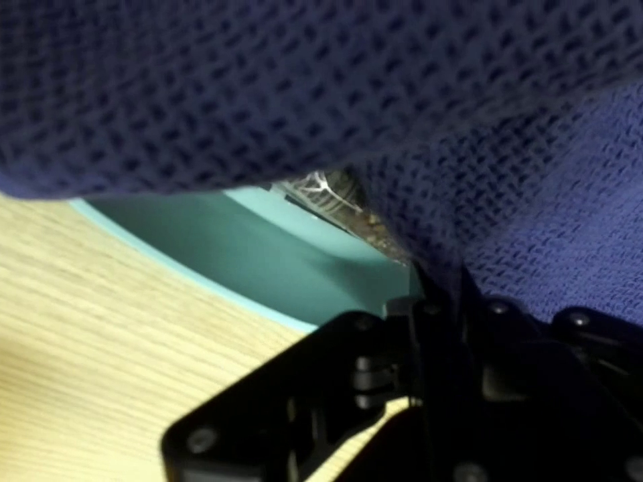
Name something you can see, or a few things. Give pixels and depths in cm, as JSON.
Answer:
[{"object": "turquoise oval tray", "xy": [264, 260], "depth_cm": 18.7}]

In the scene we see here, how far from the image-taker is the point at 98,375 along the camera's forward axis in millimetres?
218

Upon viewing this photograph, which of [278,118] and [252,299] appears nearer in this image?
[278,118]

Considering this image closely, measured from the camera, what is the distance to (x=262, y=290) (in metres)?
0.179

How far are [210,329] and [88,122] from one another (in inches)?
5.43

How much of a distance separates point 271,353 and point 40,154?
6.08 inches

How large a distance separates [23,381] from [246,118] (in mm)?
184

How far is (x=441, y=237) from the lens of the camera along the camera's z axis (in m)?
0.136

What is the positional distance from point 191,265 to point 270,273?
32 mm

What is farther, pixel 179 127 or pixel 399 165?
pixel 399 165

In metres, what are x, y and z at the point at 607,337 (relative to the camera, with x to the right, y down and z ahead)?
(0.066, 0.022, 0.110)

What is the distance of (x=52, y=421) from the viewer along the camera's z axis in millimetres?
226

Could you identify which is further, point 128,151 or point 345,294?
point 345,294

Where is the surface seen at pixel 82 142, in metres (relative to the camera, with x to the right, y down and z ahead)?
(-0.043, -0.018, 0.091)

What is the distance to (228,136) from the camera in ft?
0.298

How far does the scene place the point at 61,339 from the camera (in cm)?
20.6

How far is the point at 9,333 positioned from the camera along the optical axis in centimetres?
20.1

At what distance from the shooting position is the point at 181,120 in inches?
3.56
